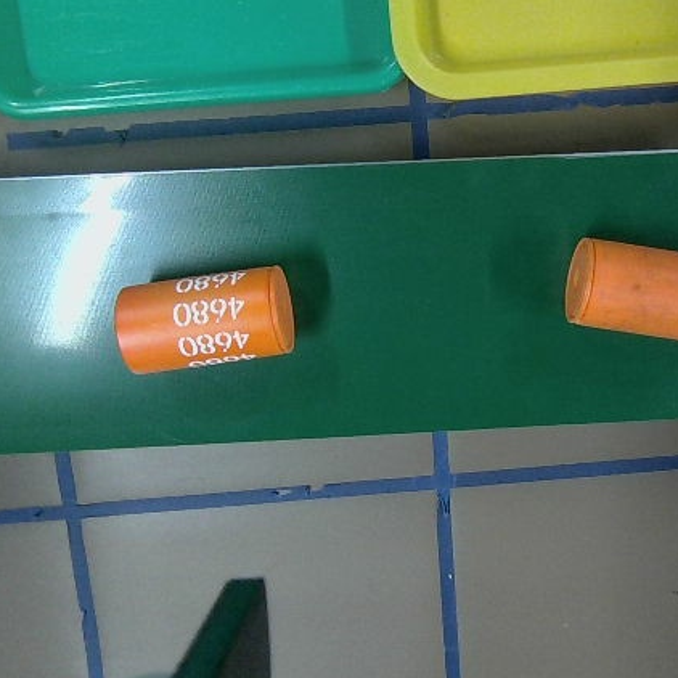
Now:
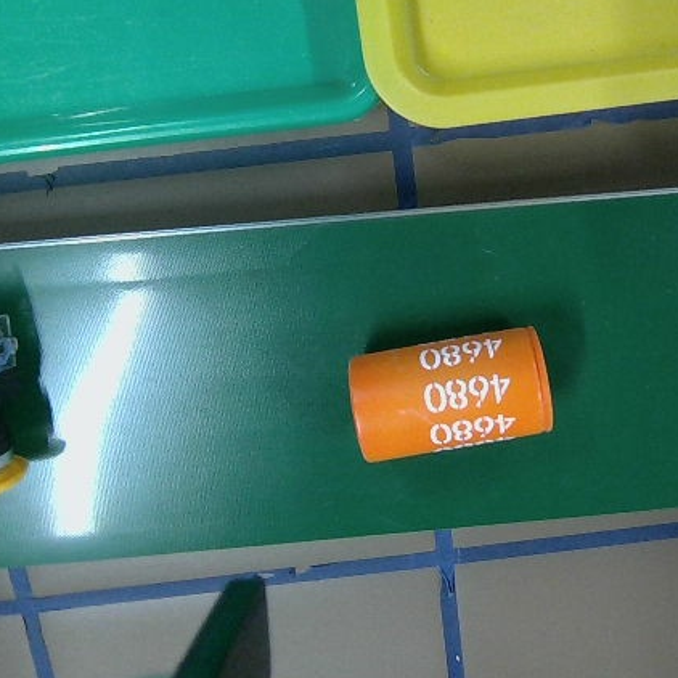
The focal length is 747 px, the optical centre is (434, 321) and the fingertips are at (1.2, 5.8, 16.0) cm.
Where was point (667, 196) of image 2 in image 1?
[620, 157]
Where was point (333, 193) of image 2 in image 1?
[357, 155]
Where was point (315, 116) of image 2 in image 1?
[347, 87]
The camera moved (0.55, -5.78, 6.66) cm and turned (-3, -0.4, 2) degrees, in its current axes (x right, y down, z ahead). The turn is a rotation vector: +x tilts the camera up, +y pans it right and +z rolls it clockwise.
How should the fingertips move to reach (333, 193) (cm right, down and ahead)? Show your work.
In image 1: (357, 155)
Lens distortion: small
With the camera's turn undone = (357, 155) rotated by (3, 0.4, -2) degrees = (355, 116)
Parallax in y = 116 - 193 = -77 px
Pixels from centre = 116 - 321 = -205 px
Depth = (focal length × move down - pixels from centre × move ahead) / parallax = (747 × (-5.78) - (-205) × 6.66) / (-77) = (-4317.66 - (-1365.3)) / (-77) = -2952.36 / (-77) = 38.3 cm
Right of the camera = (x - centre x) × depth / focal length = (333 - 434) × 38.3 / 747 = -5.2 cm
Down from the camera = (y - centre y) × depth / focal length = (193 - 321) × 38.3 / 747 = -6.6 cm
Offset = (right, down, depth) - fingertips = (-5.2, -6.6, 38.3) - (1.2, 5.8, 16.0) = (-6.4, -12.4, 22.3) cm
Between the fingers? no
